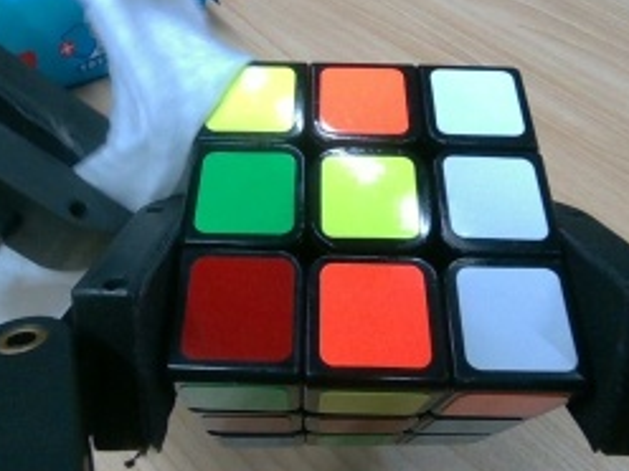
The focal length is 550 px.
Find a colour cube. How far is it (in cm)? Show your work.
Position in the image: (374, 330)
Edge pixels: (183, 254), (559, 254)
Size in the image = 559 - 183 = 376 px
True size ~ 4.8 cm
Depth = focal length * true size / size in the image = 550 * 4.8 / 376 = 7.0 cm
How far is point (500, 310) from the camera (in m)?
0.067
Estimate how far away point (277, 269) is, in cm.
6.9
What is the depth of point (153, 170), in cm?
10.3
